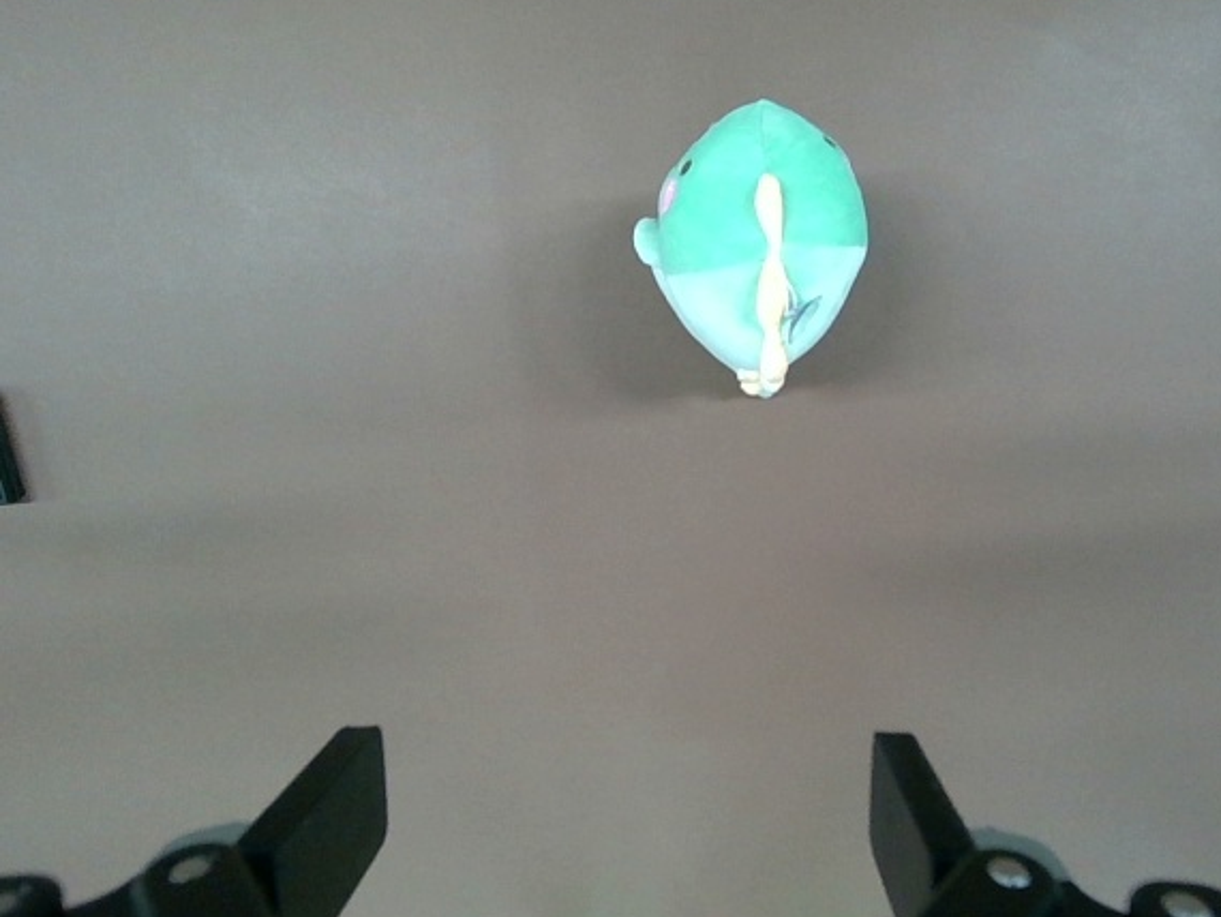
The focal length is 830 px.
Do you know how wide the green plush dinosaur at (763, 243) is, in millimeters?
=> I'd put it at 105 mm.
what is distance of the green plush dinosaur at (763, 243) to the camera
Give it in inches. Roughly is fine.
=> Its depth is about 15 in.
